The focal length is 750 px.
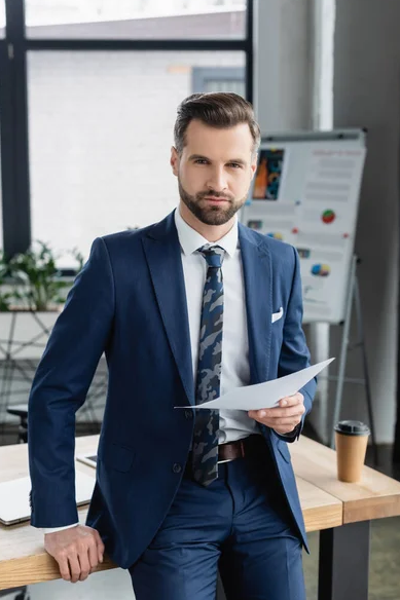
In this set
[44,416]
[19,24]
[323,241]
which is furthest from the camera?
[19,24]

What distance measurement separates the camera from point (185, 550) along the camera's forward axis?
1.37m

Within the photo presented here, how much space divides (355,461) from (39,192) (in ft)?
13.4

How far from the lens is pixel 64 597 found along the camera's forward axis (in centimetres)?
258

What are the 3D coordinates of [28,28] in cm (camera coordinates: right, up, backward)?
(-117, 185, -513)

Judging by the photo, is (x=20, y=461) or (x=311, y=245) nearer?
(x=20, y=461)

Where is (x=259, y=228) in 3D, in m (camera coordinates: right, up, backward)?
(0.35, 0.42, -4.40)

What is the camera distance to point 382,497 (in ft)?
5.14

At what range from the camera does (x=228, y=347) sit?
147 cm

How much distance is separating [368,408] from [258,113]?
2.17 m

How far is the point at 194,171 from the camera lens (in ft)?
4.62

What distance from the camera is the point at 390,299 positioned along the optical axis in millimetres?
4227

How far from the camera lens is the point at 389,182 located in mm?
4236

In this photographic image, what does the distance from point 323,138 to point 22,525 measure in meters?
3.36

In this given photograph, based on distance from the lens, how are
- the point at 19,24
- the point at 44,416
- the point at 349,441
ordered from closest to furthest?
the point at 44,416 < the point at 349,441 < the point at 19,24

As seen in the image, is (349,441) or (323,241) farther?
(323,241)

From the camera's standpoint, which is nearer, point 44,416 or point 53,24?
point 44,416

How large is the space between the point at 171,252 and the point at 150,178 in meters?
3.99

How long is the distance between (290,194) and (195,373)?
3.05m

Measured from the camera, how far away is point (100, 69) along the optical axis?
5.24m

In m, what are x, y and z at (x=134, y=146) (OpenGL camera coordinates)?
(-0.46, 1.09, -5.32)

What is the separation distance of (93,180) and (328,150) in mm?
1809

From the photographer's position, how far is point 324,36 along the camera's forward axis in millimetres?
4866
